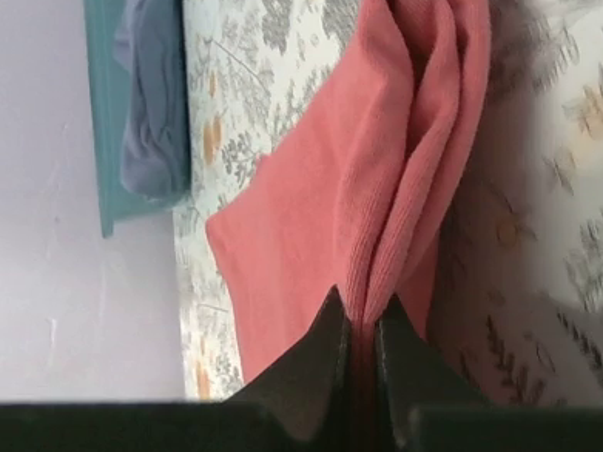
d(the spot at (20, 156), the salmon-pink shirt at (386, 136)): 28 inches
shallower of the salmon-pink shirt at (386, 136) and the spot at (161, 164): the salmon-pink shirt at (386, 136)
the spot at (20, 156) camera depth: 29 inches
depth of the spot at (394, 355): 4 inches
